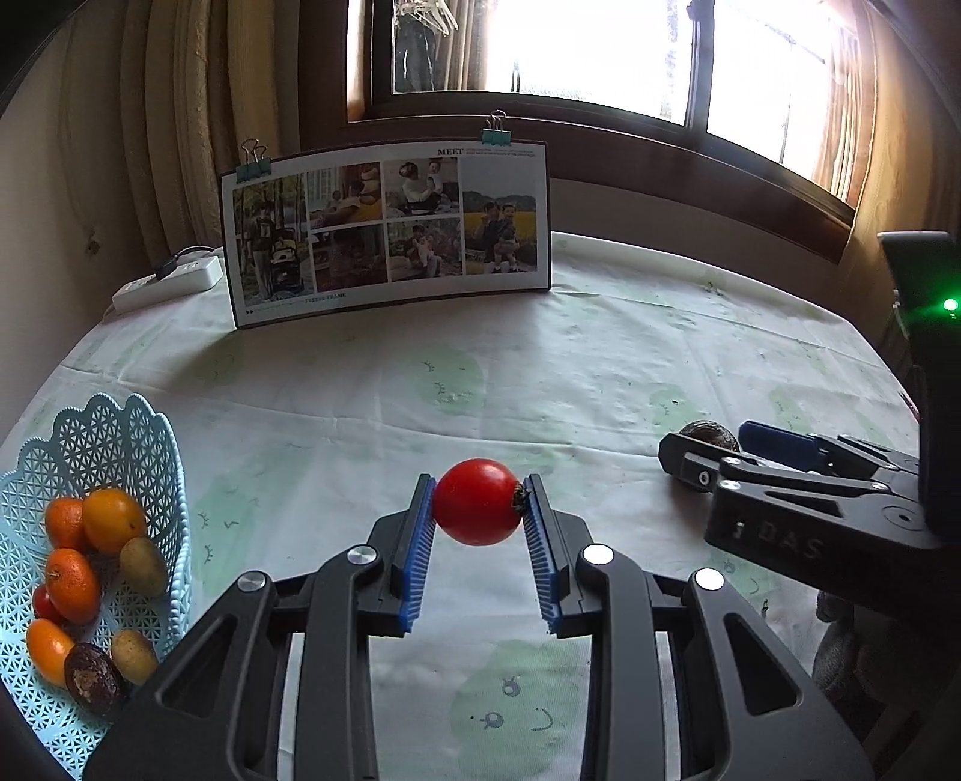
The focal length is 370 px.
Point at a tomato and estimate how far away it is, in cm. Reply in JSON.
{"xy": [478, 500], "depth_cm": 10.7}
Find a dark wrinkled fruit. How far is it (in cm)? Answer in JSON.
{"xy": [709, 432], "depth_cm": 17.3}
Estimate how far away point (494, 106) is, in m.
0.59
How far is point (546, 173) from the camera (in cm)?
29.1
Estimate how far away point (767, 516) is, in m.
0.08
